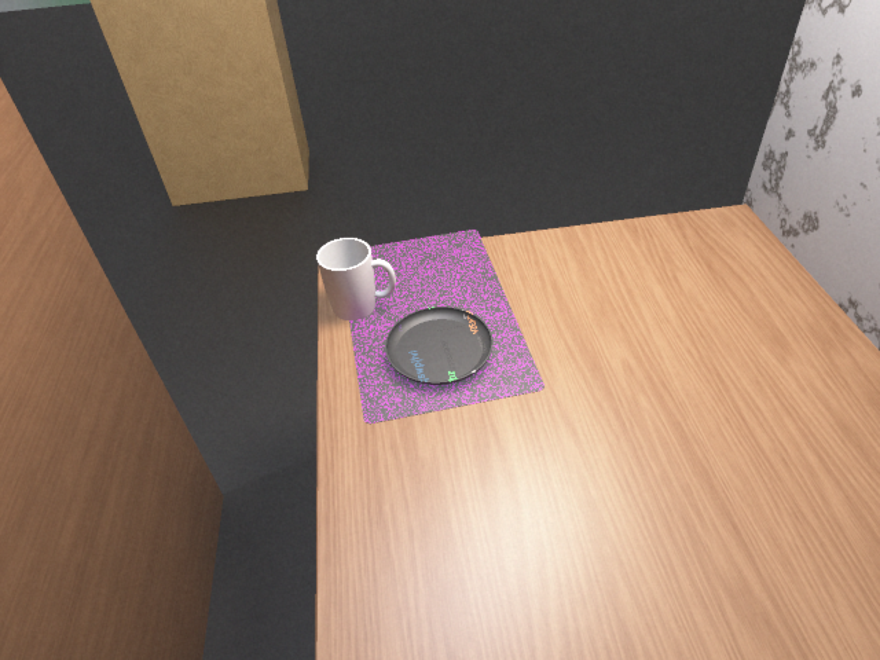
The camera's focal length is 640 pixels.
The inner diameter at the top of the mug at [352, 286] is 70 mm.
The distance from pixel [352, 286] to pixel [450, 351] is 163 mm.
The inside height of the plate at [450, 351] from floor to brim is 12 mm.
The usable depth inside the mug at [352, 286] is 95 mm.
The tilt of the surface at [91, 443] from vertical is 0 deg.
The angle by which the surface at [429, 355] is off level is 0 deg.
